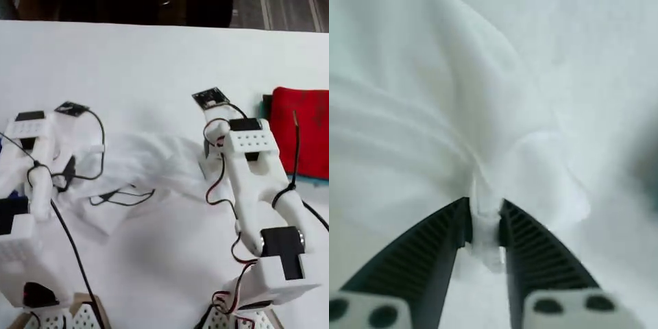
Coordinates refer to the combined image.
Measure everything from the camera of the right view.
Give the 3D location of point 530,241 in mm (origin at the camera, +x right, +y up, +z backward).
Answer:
(13, -26, -105)

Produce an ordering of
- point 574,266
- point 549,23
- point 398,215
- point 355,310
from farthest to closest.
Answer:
1. point 398,215
2. point 549,23
3. point 574,266
4. point 355,310

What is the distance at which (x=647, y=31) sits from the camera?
12.5 cm

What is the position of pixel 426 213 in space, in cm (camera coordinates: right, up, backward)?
(-3.3, -2.4, -15.2)

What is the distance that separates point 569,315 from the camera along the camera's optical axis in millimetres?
72

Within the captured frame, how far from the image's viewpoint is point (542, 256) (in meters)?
0.098

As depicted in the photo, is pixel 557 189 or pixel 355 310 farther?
pixel 557 189

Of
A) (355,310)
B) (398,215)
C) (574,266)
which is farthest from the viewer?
(398,215)

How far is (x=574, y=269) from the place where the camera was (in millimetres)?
92

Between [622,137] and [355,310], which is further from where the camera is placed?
[622,137]

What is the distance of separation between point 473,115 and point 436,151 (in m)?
0.024

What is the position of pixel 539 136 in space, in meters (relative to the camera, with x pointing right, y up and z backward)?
(0.020, 0.012, -0.136)

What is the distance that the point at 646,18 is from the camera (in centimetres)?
12.4

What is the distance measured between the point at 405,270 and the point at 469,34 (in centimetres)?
8.9

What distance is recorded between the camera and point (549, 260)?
9.6 centimetres

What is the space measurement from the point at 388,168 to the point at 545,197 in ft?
0.246

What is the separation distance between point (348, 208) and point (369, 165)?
0.028 m

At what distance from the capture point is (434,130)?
13.8 cm

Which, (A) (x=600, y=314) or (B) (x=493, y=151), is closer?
(A) (x=600, y=314)

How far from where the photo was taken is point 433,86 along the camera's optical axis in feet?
0.430

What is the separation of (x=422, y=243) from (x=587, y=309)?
0.178ft

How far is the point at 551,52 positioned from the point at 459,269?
0.386ft

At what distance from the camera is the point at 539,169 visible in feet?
0.460
